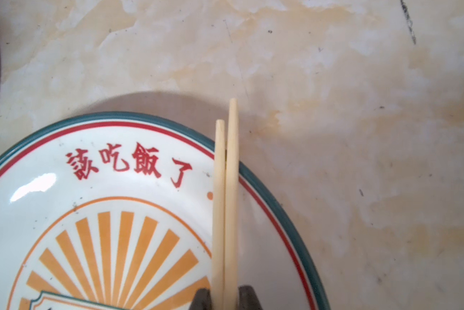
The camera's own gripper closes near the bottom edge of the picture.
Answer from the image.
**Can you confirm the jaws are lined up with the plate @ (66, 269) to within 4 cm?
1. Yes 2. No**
2

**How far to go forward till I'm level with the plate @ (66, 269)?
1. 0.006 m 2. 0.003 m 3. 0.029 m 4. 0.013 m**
3

